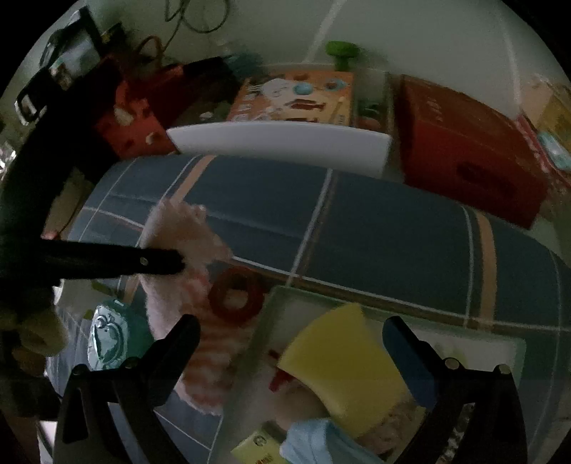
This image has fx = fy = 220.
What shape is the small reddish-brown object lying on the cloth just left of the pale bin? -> A round ring
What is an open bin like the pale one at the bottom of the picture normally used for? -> It is normally used for holding and sorting loose items.
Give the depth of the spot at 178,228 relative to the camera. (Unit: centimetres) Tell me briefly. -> Somewhere near 14.4 cm.
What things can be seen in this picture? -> There is a dark striped cloth, a pale bin holding a yellow piece and other items, a crumpled pink fabric item, a reddish ring, a green cylindrical object, a red box-like object and a black gripper.
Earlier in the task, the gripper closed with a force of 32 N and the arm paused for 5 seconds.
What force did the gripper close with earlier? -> 32 N
